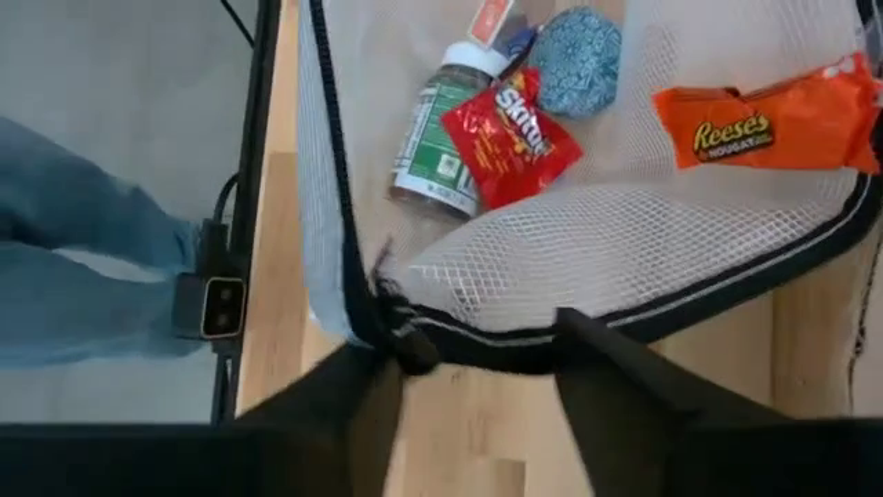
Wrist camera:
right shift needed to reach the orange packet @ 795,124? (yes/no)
Yes
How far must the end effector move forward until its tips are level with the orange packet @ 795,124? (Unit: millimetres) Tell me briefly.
73 mm from the fingertips.
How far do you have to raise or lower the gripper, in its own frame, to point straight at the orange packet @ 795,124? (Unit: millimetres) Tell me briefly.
42 mm up relative to the gripper axis.
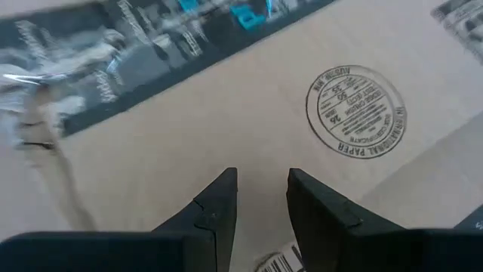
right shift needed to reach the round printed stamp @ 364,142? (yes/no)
Yes
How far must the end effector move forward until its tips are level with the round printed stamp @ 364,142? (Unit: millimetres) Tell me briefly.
27 mm from the fingertips.
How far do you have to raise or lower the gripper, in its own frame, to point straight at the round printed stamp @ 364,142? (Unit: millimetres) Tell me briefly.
6 mm up relative to the gripper axis.
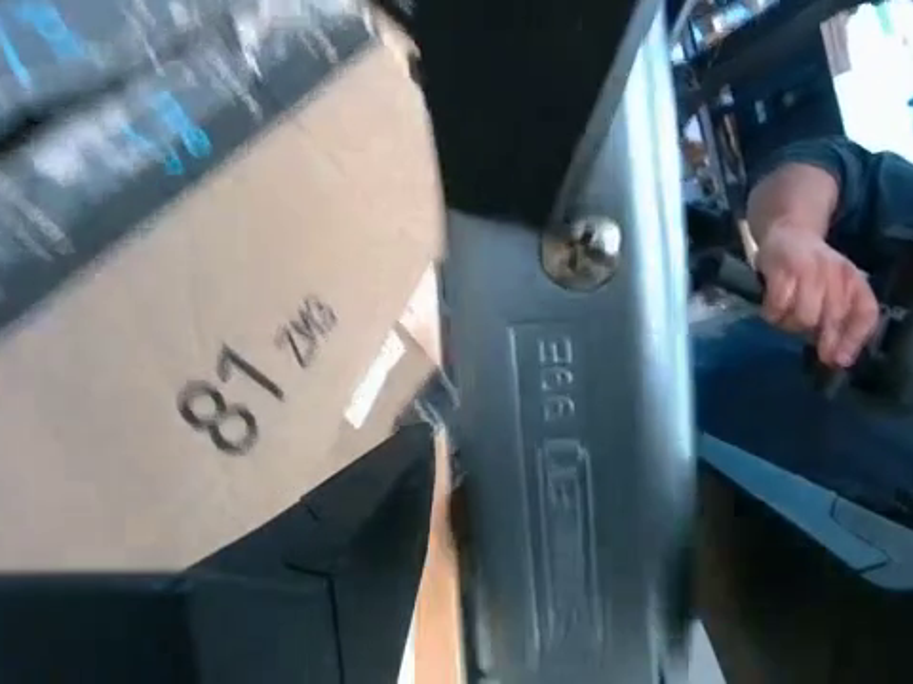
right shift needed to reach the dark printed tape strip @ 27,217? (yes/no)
No
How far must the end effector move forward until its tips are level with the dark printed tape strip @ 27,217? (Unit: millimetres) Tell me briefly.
74 mm from the fingertips.
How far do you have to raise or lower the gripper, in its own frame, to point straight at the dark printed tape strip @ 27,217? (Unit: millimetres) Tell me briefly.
31 mm up relative to the gripper axis.
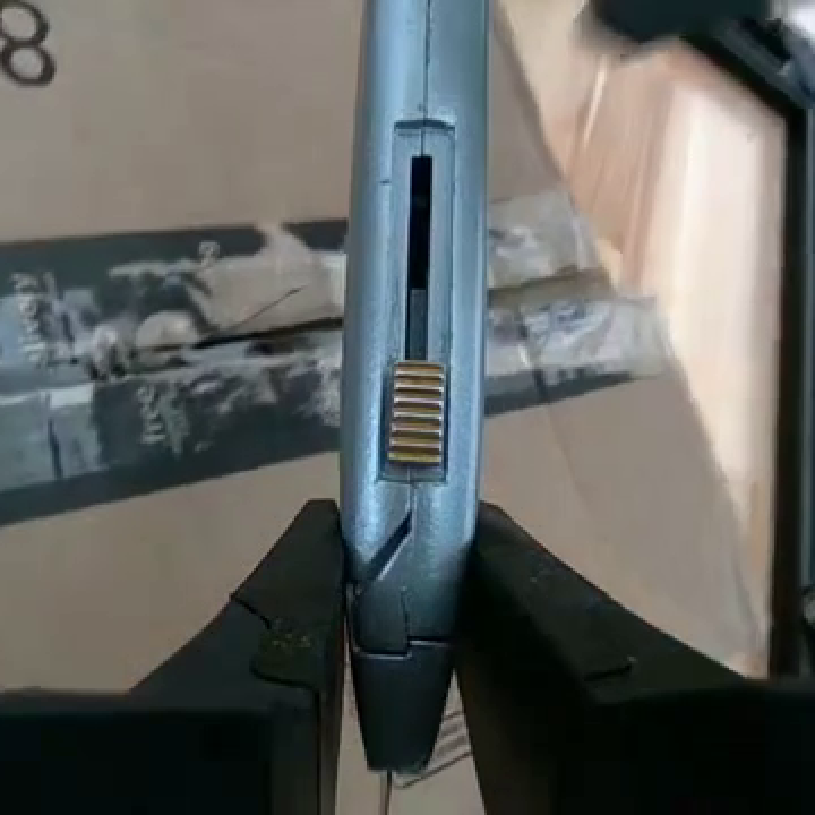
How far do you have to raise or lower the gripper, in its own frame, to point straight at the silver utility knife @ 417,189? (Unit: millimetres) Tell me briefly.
49 mm up relative to the gripper axis.
